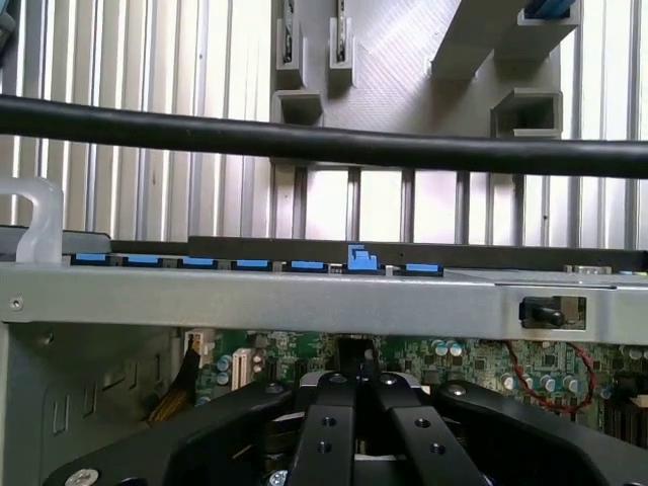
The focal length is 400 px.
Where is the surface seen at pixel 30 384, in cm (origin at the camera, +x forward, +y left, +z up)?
(13.9, 10.3, -4.8)

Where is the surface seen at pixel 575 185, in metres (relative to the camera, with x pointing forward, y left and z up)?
(0.286, -0.183, 0.045)

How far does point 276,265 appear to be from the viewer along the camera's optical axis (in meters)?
0.147

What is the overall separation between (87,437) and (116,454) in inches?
4.79

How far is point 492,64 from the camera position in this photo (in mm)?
281

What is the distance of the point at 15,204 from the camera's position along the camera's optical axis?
0.292 m

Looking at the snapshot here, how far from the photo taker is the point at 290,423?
0.337ft

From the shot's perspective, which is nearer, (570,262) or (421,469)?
(421,469)

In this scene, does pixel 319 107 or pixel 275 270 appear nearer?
pixel 275 270

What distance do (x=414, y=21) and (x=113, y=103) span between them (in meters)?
0.230

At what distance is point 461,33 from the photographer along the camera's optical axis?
0.768 ft

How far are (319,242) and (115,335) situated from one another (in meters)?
0.138

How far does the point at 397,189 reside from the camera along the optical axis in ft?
0.954

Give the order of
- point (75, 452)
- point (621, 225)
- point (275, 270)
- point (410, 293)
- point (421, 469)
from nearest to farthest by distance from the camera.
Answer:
point (421, 469) < point (410, 293) < point (275, 270) < point (75, 452) < point (621, 225)

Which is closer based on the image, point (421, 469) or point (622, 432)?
point (421, 469)

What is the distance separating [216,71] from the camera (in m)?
0.295

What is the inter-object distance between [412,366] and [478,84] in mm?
202

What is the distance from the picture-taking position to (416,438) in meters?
0.081

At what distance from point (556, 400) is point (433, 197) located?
158 millimetres

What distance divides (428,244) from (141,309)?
199 millimetres

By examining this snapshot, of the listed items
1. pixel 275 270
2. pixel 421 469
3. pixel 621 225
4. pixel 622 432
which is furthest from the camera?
pixel 621 225

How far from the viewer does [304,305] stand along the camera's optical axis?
11.9cm

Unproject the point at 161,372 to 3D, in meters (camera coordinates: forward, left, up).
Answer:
(0.244, 0.100, -0.077)
